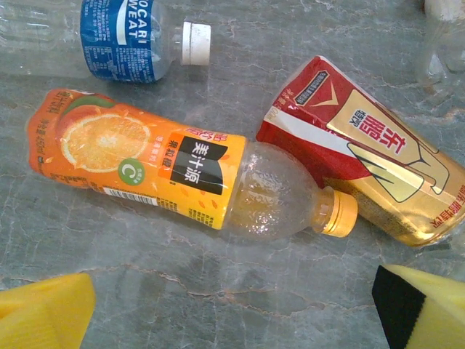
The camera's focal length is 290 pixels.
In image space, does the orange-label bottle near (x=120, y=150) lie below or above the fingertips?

Above.

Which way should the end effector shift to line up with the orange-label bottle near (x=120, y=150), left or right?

Left.

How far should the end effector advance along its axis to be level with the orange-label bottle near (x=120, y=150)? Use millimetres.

About 83 mm.

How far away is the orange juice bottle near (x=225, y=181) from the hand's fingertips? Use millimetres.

About 75 mm.

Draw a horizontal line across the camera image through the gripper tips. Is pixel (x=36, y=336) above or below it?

Below.

